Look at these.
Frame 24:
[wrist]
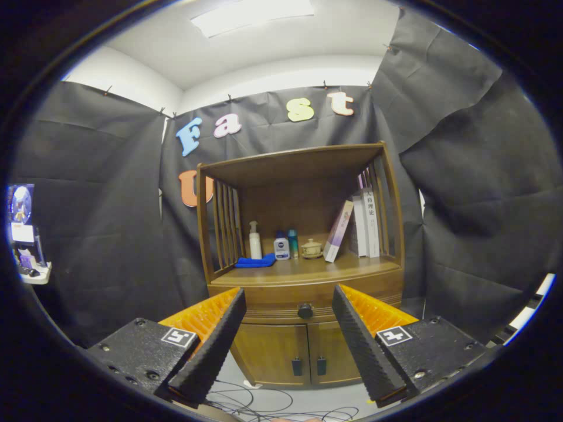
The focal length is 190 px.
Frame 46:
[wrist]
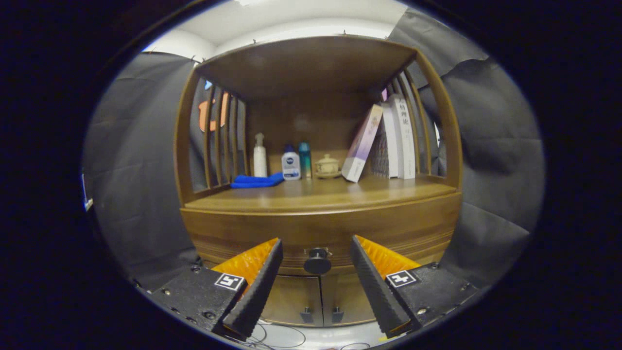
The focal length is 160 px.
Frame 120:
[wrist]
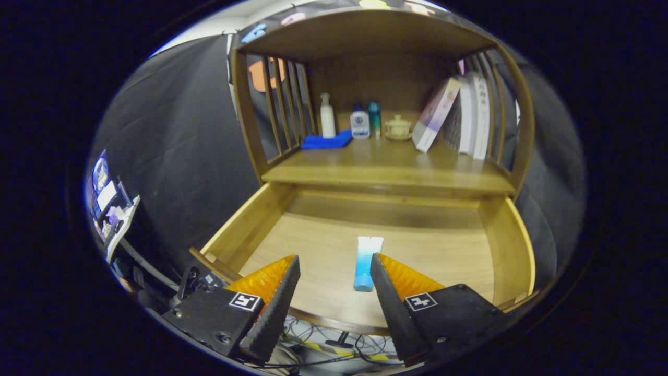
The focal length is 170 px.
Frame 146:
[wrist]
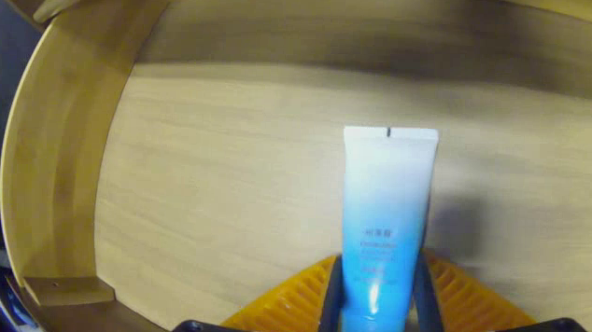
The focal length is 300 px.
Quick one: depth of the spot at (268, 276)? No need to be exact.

About 165 millimeters

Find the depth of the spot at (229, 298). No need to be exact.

About 171 millimeters

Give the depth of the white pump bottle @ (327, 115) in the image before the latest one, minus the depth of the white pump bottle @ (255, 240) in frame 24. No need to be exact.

-269 millimeters

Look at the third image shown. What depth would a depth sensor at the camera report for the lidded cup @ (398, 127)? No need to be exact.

About 442 millimeters

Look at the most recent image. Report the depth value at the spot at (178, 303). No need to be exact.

About 182 millimeters

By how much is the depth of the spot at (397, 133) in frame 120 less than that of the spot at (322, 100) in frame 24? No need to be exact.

832 millimeters

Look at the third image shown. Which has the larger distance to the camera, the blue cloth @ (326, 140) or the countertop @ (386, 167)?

The blue cloth

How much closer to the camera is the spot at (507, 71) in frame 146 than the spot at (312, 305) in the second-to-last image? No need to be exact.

61 millimeters

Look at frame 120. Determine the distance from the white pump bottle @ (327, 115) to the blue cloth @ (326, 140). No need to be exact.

About 128 millimeters

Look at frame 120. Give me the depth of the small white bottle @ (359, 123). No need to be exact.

About 498 millimeters

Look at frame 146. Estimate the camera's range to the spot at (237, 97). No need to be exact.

About 185 millimeters

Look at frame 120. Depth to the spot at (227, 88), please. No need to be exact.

About 716 millimeters

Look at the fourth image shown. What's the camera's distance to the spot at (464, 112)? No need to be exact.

About 142 millimeters

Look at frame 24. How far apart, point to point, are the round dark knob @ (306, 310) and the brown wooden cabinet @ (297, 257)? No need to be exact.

About 372 millimeters

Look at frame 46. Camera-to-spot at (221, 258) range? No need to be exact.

About 224 millimeters

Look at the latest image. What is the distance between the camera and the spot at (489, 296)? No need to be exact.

About 85 millimeters

